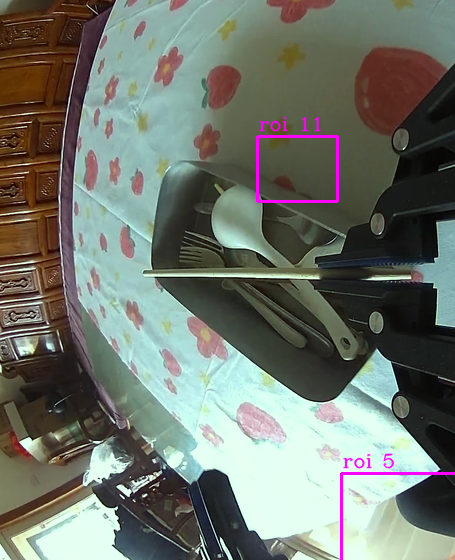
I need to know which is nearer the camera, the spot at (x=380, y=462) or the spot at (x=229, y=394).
spot at (x=380, y=462)

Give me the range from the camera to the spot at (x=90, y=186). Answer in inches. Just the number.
18.3

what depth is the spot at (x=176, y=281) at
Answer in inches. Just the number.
10.6

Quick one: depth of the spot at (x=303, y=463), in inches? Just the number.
11.3

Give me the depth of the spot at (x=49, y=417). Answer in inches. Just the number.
54.4

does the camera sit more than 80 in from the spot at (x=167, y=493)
No.

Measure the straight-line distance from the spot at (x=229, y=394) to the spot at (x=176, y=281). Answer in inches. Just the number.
6.8

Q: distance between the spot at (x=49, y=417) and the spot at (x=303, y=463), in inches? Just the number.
73.3

